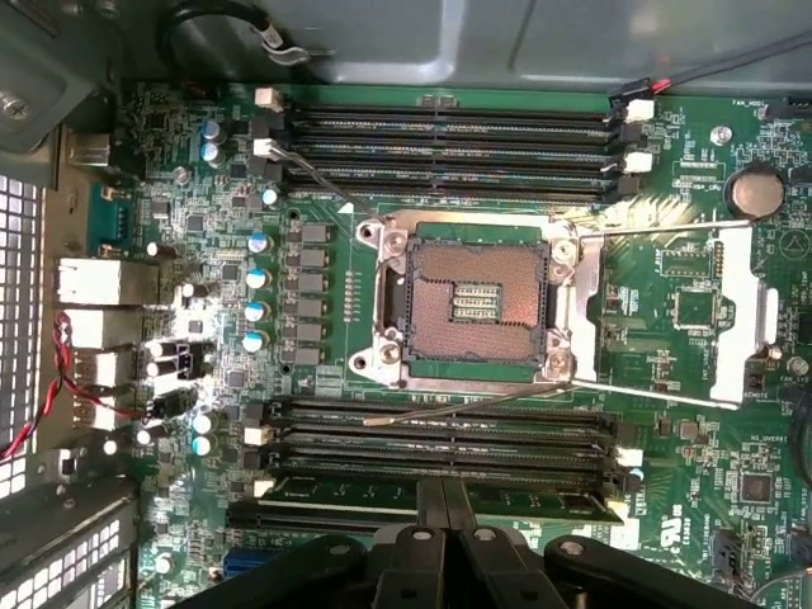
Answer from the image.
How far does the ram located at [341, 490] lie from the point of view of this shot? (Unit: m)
It's 0.200 metres away.
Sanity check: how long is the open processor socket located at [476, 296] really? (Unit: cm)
Around 13.9 centimetres, longest side.
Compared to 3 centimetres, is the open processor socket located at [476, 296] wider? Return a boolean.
true
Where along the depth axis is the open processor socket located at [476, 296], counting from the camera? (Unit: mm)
Maybe 213 millimetres.
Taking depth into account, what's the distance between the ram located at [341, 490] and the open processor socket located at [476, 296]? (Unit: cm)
approx 9.7 centimetres
